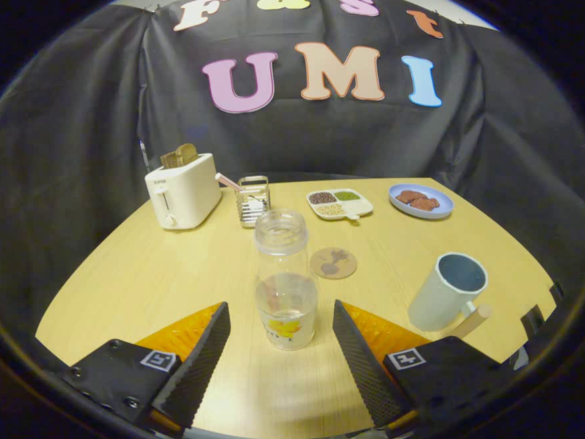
Point (x=385, y=204) further away than point (x=466, y=246)?
Options: Yes | No
Yes
Checking: how far is point (x=431, y=291) from my camera right now?
Options: 2 centimetres | 5 centimetres | 10 centimetres | 21 centimetres
21 centimetres
Check the photo: how much farther is point (x=300, y=188) than point (x=246, y=378)?
Options: 162 centimetres | 49 centimetres | 27 centimetres | 89 centimetres
49 centimetres
For this image, is point (x=381, y=285) less than 20 centimetres away from the camera?
Options: Yes | No
No
How far is point (x=246, y=378) from point (x=466, y=246)?
Options: 87 centimetres | 50 centimetres | 152 centimetres
50 centimetres
How far is point (x=323, y=226) from where the picture was taken?
Options: 48 centimetres | 76 centimetres
48 centimetres
